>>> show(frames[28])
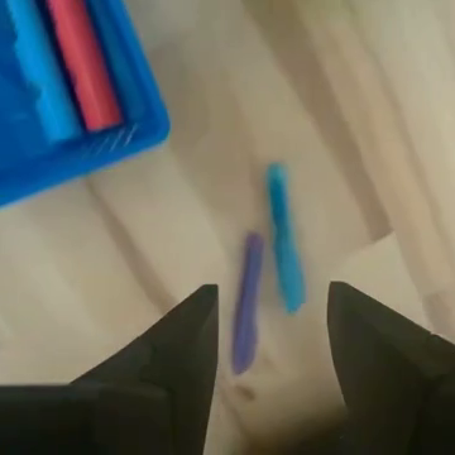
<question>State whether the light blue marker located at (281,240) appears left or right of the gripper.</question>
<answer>Right.</answer>
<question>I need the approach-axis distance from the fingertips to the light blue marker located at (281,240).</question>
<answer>5 inches.</answer>
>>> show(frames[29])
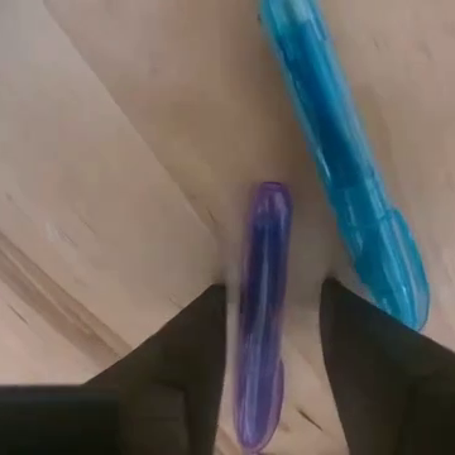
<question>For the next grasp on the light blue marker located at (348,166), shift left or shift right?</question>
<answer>Right.</answer>
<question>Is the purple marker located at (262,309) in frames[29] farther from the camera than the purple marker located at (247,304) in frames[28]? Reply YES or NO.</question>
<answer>NO.</answer>
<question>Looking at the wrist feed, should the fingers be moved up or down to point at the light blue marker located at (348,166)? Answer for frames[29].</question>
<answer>Up.</answer>
